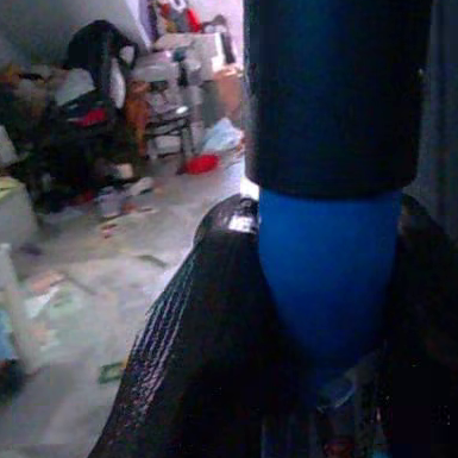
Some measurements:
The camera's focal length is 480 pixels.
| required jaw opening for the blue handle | 0.016 m |
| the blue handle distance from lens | 0.063 m |
